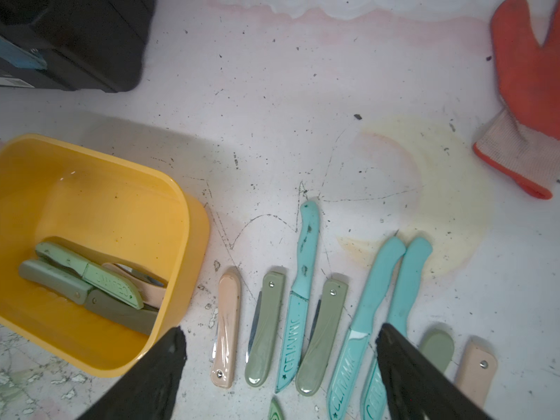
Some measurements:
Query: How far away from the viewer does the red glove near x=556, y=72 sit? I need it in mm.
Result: Around 208 mm
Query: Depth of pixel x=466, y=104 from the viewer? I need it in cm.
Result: Around 23 cm
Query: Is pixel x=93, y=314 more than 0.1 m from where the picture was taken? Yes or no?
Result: Yes
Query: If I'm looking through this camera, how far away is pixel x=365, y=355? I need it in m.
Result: Around 0.22 m
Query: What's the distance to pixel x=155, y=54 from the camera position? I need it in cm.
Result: Around 30 cm
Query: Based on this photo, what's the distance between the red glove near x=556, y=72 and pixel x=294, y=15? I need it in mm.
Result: Around 259 mm
